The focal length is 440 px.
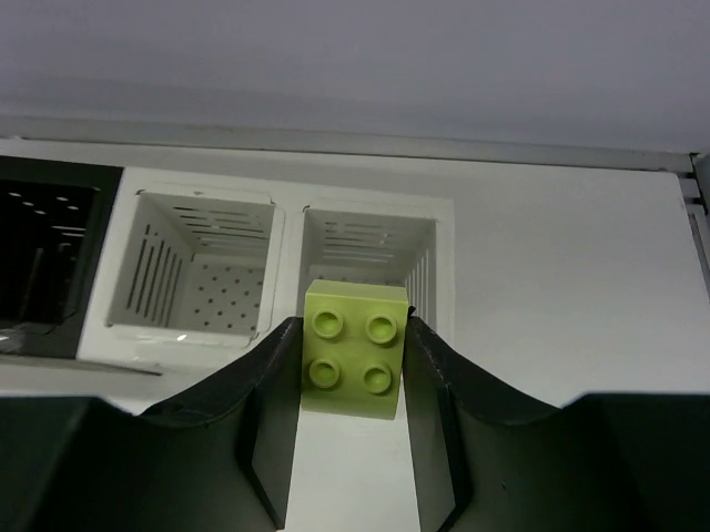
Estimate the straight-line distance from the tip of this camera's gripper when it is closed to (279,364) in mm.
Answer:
51

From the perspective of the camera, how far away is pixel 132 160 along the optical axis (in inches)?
15.23

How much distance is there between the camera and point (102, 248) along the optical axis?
226 mm

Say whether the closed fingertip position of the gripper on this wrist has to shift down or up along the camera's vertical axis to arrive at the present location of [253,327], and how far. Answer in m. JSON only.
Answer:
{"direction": "down", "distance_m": 0.026}

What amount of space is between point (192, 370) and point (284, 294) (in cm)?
5.9

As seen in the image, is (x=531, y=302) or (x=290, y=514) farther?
(x=531, y=302)

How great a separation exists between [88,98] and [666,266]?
1.782ft

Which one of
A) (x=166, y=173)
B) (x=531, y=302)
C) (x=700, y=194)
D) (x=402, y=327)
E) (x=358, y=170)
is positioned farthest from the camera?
(x=700, y=194)

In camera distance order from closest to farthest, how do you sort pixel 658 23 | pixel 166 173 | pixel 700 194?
pixel 166 173
pixel 658 23
pixel 700 194

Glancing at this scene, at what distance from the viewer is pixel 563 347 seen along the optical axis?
36.5 centimetres

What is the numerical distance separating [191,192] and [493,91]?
0.880 ft

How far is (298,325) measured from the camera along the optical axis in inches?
5.28

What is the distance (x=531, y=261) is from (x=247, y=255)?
0.806 ft

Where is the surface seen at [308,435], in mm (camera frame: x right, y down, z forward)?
(-32, 128, 326)

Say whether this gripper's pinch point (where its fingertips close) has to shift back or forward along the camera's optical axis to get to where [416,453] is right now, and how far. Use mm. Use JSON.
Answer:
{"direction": "back", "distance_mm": 42}

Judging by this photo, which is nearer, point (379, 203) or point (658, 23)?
point (379, 203)

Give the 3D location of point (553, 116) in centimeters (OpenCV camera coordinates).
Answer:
(18.6, -13.6, 40.0)

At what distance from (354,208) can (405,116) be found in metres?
0.20

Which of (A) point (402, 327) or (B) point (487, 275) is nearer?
(A) point (402, 327)

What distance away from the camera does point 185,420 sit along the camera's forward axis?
61 millimetres

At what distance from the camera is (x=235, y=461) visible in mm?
67

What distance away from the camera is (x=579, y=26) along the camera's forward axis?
0.30 meters

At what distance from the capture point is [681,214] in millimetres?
417

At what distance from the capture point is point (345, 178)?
0.40 metres

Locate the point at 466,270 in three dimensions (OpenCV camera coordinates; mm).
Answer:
(100, 6, 379)

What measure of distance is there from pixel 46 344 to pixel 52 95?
276 millimetres

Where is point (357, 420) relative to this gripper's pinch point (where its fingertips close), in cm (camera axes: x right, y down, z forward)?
(0.5, 9.9, 18.4)
